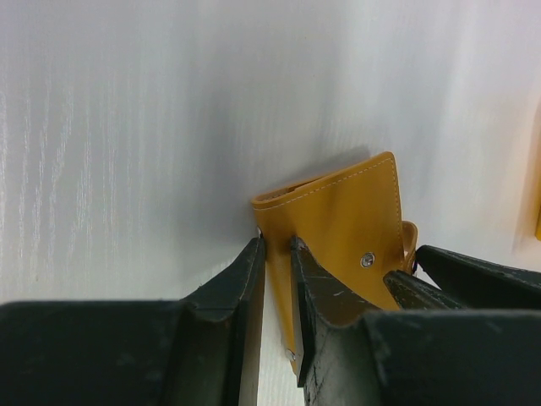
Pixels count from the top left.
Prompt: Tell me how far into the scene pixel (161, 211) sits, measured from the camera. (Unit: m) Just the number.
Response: 0.129

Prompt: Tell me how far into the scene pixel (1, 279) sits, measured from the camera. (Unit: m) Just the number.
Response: 0.110

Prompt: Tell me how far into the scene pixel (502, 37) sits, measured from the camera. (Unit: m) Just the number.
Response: 0.196

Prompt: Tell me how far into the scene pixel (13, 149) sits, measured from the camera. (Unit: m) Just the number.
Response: 0.102

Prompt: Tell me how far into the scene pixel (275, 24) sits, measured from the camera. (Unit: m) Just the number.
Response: 0.130

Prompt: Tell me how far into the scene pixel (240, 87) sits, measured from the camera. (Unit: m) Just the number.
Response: 0.130

